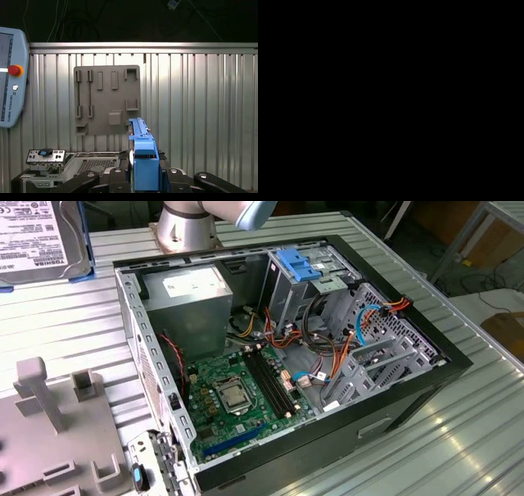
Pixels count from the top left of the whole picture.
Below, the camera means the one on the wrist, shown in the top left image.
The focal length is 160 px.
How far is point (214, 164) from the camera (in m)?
0.523
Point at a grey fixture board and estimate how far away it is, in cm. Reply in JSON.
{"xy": [107, 101], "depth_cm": 50.2}
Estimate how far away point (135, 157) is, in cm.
13.4
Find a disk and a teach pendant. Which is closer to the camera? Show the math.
Disk: at (143, 157), depth ≈ 13.3 cm
Teach pendant: at (10, 76), depth ≈ 46.6 cm
Compare the depths: 13.3 < 46.6
Answer: disk
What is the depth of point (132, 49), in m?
0.510
